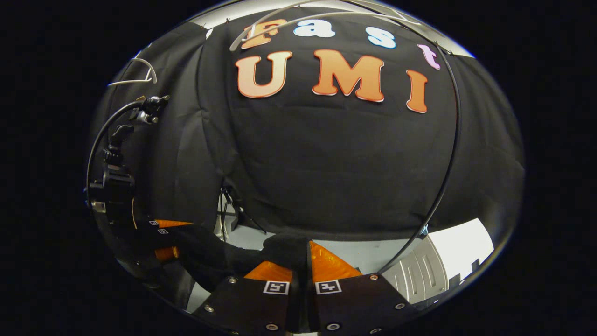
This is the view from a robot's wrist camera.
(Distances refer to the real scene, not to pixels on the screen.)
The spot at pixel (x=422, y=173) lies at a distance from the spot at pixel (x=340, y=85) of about 80 cm.
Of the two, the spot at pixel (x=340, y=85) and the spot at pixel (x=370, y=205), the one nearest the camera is the spot at pixel (x=340, y=85).
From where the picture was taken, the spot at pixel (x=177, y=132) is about 66 cm away.
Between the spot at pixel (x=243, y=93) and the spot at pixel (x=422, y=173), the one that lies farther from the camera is the spot at pixel (x=422, y=173).
